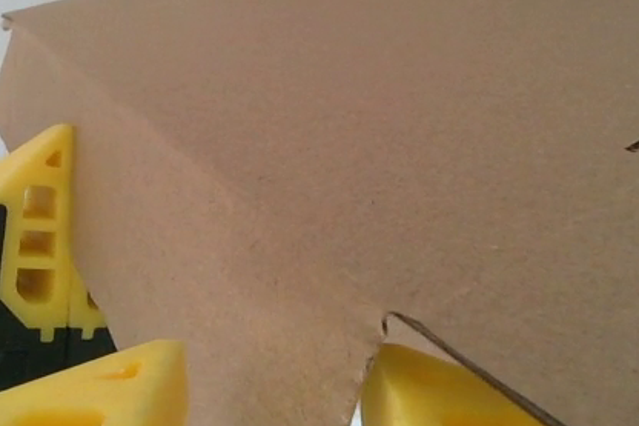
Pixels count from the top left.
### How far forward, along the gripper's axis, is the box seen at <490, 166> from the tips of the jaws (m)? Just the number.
0.026

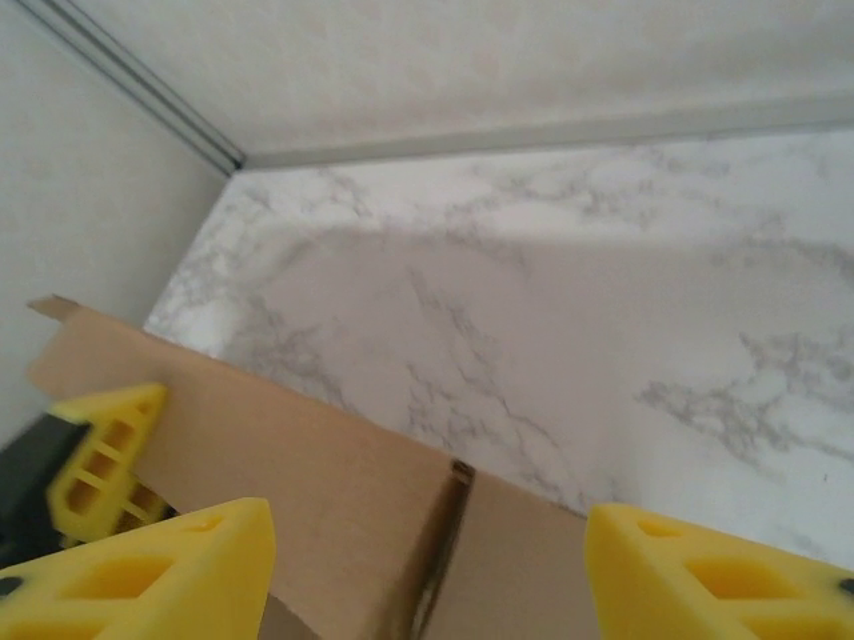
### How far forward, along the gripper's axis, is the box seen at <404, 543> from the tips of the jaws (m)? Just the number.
0.024

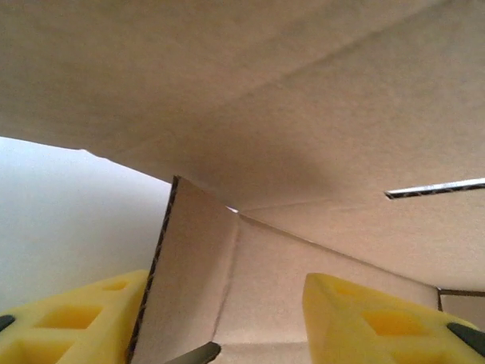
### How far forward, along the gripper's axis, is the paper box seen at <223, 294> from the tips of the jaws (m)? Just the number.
0.011

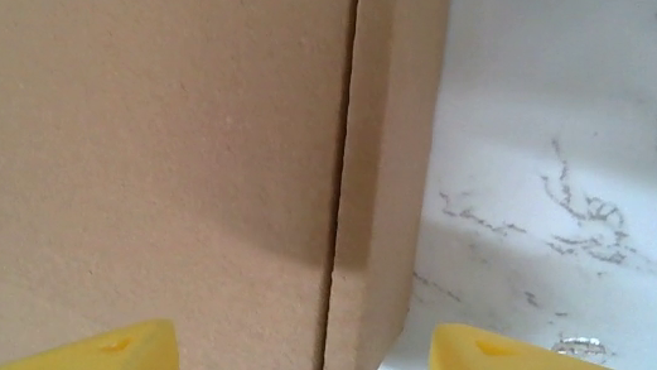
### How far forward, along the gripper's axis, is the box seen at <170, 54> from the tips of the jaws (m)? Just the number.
0.049

